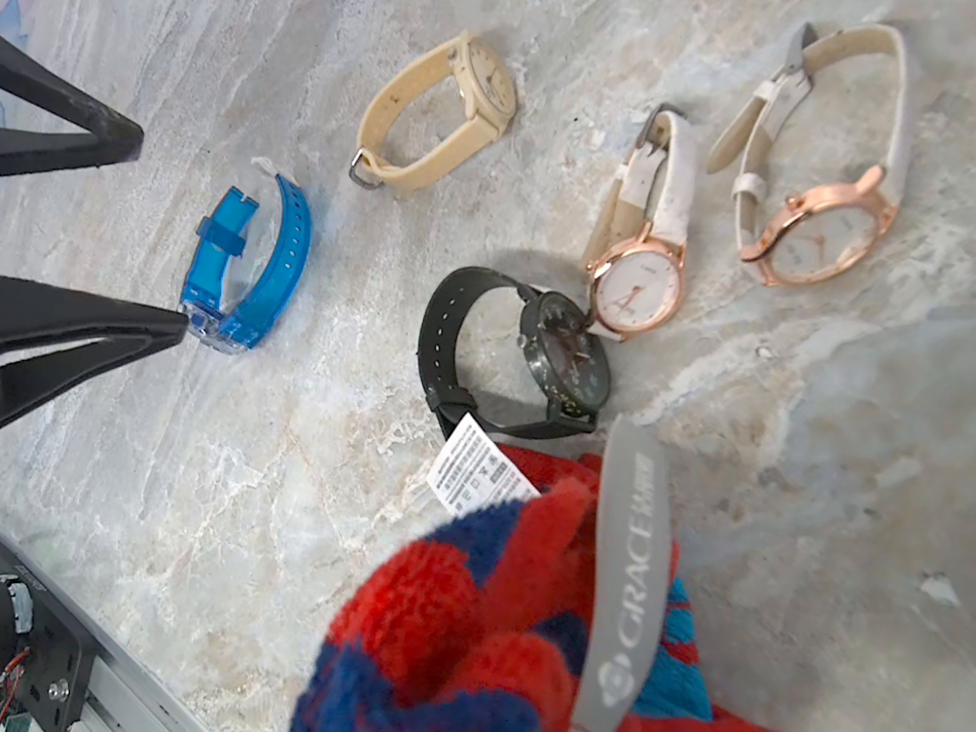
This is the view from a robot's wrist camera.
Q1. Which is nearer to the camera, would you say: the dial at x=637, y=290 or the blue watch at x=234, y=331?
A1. dial

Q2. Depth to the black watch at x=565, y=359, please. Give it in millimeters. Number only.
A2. 216

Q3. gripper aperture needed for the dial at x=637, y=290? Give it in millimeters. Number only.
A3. 27

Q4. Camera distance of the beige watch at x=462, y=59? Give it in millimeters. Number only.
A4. 244

